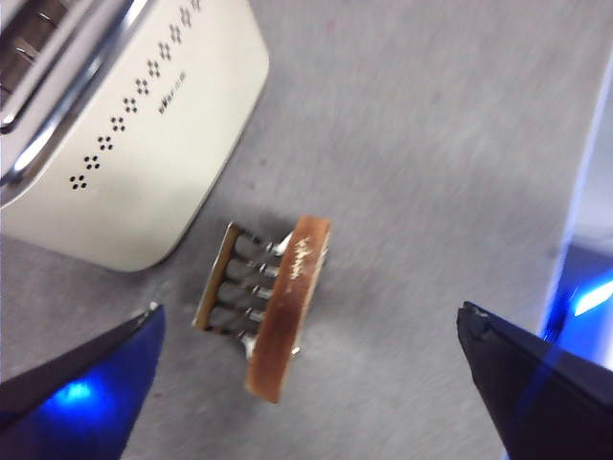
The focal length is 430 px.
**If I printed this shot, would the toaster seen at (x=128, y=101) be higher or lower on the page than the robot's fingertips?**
higher

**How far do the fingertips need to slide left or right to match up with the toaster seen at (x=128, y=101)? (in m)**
0.108 to the left

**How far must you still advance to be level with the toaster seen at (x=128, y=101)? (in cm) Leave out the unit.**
15.0

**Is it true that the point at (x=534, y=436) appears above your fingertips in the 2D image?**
no

